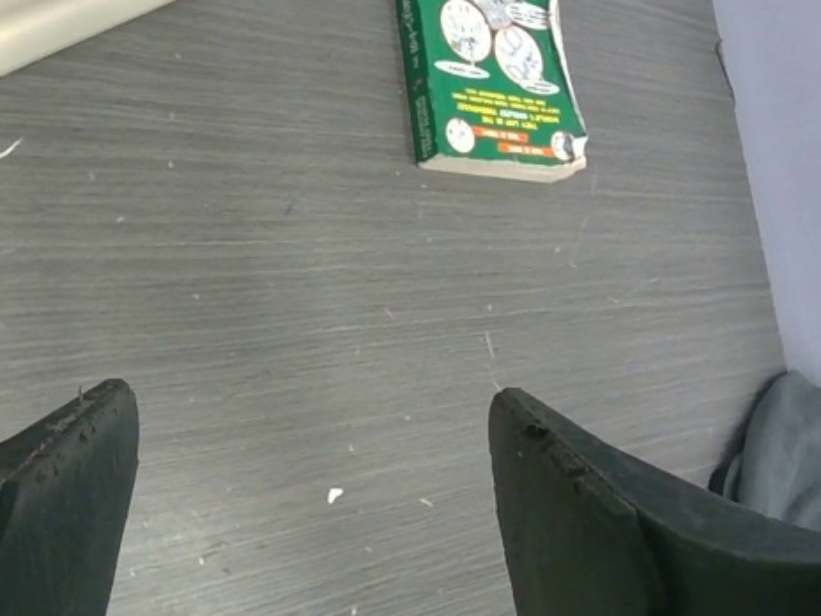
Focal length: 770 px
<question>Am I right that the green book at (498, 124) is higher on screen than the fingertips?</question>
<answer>Yes.</answer>
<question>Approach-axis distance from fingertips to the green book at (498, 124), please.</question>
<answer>Approximately 33.5 cm.</answer>
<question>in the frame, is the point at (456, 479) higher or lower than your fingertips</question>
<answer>The point at (456, 479) is lower in the frame.</answer>
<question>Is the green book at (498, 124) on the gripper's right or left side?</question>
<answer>Looks like right.</answer>
